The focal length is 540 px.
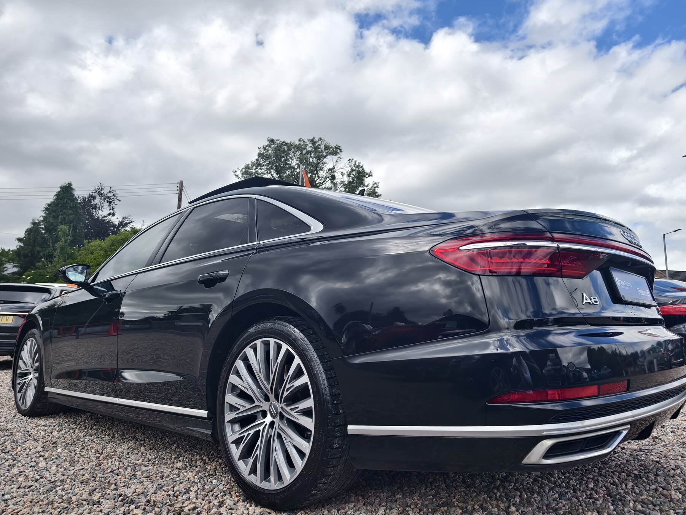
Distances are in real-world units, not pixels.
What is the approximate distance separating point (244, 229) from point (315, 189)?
46cm

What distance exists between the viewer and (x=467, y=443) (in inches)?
72.0

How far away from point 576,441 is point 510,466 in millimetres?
247

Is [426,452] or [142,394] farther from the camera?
[142,394]

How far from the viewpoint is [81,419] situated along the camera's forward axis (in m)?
4.36

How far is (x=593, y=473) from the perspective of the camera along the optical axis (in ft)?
8.87

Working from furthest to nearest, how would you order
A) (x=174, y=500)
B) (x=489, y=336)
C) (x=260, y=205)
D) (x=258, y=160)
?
1. (x=258, y=160)
2. (x=260, y=205)
3. (x=174, y=500)
4. (x=489, y=336)

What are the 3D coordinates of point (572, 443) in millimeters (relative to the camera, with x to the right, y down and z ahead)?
(781, 634, 1845)

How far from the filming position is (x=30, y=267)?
57479mm

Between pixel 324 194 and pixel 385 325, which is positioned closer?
pixel 385 325

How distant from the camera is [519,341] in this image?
1.79 meters

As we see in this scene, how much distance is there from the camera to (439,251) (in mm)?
1986

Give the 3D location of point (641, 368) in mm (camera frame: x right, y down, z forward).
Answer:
(1104, 410, 1997)

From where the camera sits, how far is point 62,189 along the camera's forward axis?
215ft

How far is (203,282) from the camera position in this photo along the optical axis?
2769 mm

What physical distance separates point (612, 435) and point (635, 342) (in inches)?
13.9

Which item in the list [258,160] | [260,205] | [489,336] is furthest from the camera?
[258,160]

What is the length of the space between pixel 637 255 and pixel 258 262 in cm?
169

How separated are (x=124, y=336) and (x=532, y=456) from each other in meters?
2.43

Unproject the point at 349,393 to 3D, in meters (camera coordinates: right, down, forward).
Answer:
(0.03, 0.51, 2.03)

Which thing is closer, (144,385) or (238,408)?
(238,408)

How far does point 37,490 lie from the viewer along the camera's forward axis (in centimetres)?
253

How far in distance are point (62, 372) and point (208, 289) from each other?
1979mm
